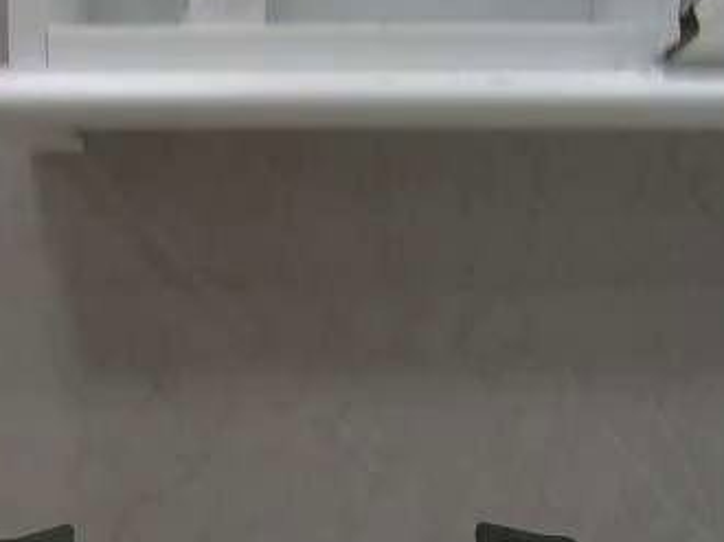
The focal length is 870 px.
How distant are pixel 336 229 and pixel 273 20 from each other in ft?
0.382

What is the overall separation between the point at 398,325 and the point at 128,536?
194mm

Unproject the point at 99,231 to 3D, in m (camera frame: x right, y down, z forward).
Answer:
(-0.145, -0.022, 0.463)

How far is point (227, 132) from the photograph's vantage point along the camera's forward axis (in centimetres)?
47.0

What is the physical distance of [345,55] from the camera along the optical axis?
1.210ft

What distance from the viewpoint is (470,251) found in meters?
0.485

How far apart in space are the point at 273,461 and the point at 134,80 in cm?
22.8

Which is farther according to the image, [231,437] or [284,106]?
[231,437]

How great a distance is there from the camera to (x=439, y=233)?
0.483 meters

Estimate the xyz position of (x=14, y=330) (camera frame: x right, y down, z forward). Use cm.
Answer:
(-19.4, 3.2, 45.9)

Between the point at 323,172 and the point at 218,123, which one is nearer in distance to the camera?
the point at 218,123

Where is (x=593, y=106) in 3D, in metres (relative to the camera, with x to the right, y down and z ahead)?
(0.091, -0.065, 0.368)

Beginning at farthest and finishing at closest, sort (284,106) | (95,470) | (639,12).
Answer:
(95,470)
(639,12)
(284,106)

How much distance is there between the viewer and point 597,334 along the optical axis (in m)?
0.493

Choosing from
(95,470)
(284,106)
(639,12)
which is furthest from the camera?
(95,470)

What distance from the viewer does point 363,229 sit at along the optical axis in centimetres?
47.8

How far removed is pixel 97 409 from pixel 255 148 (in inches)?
6.67

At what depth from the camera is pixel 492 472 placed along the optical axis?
489mm

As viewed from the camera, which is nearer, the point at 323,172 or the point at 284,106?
the point at 284,106

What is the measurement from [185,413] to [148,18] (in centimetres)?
21.6

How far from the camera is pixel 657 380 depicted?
0.498 metres

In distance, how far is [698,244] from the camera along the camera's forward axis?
1.633 ft

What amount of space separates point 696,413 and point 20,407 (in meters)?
0.376
